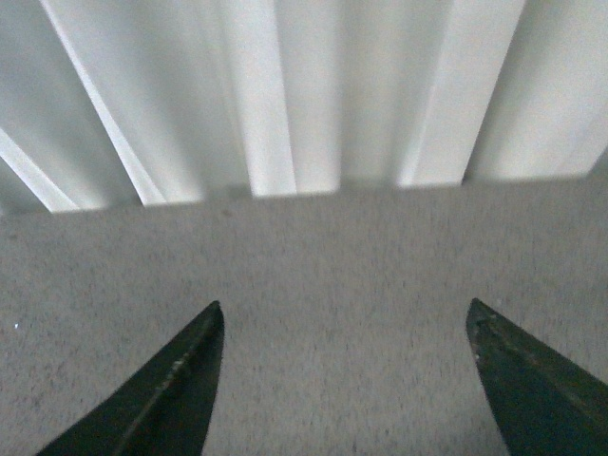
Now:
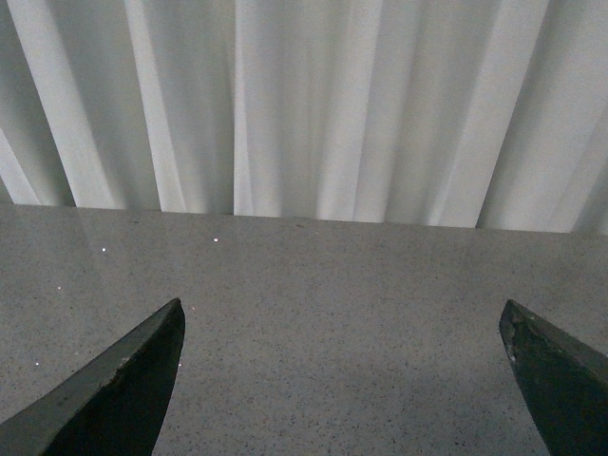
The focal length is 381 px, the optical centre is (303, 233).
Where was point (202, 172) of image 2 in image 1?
[79, 159]
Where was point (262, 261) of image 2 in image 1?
[175, 284]
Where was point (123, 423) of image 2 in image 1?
on the gripper
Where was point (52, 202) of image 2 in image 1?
out of view
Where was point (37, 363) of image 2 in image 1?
out of view
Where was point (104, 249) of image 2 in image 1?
out of view
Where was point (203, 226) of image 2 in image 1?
[103, 229]
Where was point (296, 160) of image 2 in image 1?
[203, 127]
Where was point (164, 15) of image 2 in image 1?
out of view
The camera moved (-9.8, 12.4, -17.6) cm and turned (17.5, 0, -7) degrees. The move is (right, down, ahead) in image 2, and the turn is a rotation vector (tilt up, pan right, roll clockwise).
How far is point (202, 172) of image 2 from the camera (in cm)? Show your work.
In image 1: (79, 159)
Lens distortion: small
Without the rotation = (79, 159) rotated by (-17.5, 0, 7) degrees = (87, 250)
Shift in x = 87 - 202 = -115 px
Pixels from centre = 87 - 303 = -216 px
Depth = (focal length · move right - pixels from centre · move ahead) / shift = (381 · (-9.8) - (-216) · (-17.6)) / (-115) = (-3733.8 - 3801.6) / (-115) = -7535.4 / (-115) = 65.5 cm
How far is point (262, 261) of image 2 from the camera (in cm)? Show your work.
In image 1: (175, 284)
Lens distortion: small
Without the rotation = (175, 284) rotated by (-17.5, 0, 7) degrees = (151, 393)
Shift in y = 393 - 261 = 132 px
Pixels from centre = 393 - 233 = 160 px
Depth = (focal length · move down - pixels from centre · move ahead) / shift = (381 · 12.4 - 160 · (-17.6)) / 132 = (4724.4 - (-2816)) / 132 = 7540.4 / 132 = 57.1 cm
